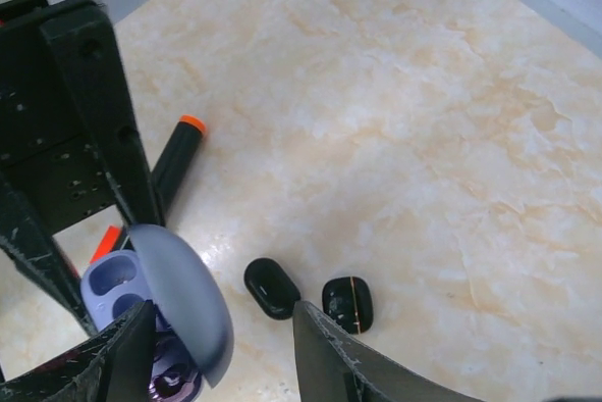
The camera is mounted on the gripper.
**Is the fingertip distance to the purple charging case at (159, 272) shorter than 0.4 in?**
no

